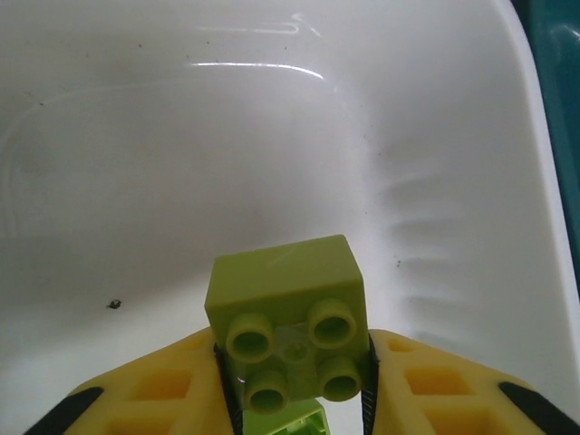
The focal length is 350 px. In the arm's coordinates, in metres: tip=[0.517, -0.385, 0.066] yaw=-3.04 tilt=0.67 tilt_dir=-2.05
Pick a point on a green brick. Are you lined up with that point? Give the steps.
Green brick: at (285, 305)
Spot straight below the gripper: (299, 347)
Error right in the image ≈ -0.011 m
Error up in the image ≈ 0.014 m
Image right, in the arm's axes = (cos(yaw), sin(yaw)) = (cos(-3.04), sin(-3.04)) = (-0.995, -0.101)
Image up, in the arm's axes = (-sin(yaw), cos(yaw)) = (0.101, -0.995)
Move = error right * image right + error up * image up = -0.011 * (-0.995, -0.101) + 0.014 * (0.101, -0.995) = (0.012, -0.013) m
New position = tip + move = (0.517, -0.385) + (0.012, -0.013) = (0.529, -0.398) m
Length of the move = sqrt(0.012^2 + (-0.013)^2) = 0.018 m
Lined up (within 0.02 m)? 0.018 < 0.02, so yes
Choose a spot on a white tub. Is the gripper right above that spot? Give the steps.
White tub: at (178, 133)
Spot straight below the gripper: (299, 347)
Error right in the image ≈ -0.029 m
Error up in the image ≈ 0.064 m
Image right, in the arm's axes = (cos(yaw), sin(yaw)) = (cos(-3.04), sin(-3.04)) = (-0.995, -0.101)
Image up, in the arm's axes = (-sin(yaw), cos(yaw)) = (0.101, -0.995)
Move = error right * image right + error up * image up = -0.029 * (-0.995, -0.101) + 0.064 * (0.101, -0.995) = (0.035, -0.061) m
New position = tip + move = (0.517, -0.385) + (0.035, -0.061) = (0.552, -0.446) m
Length of the move = sqrt(0.035^2 + (-0.061)^2) = 0.070 m
Lined up (within 0.02 m)? 0.070 >= 0.02, so no
